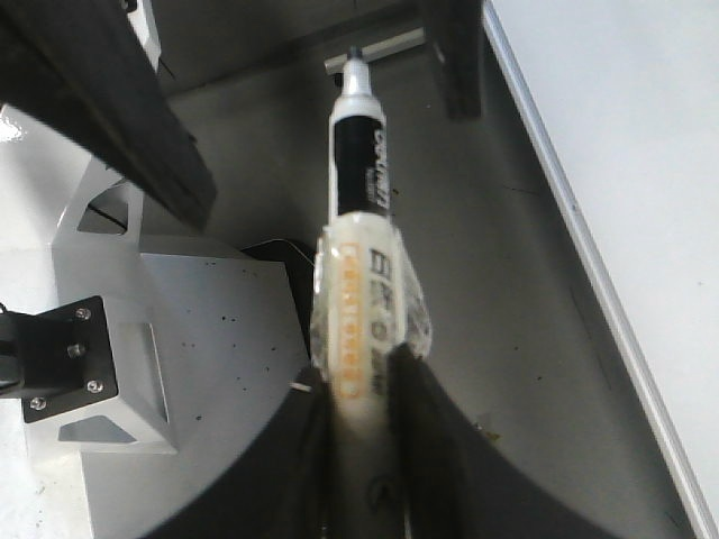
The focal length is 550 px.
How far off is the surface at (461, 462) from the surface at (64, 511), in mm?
483 mm.
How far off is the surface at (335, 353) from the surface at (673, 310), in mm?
349 mm.
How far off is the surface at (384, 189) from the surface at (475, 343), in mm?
976 mm.
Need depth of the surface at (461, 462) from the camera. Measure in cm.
7.6 cm.
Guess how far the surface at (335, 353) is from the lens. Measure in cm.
11.2 cm.
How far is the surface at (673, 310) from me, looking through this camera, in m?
0.381 m.
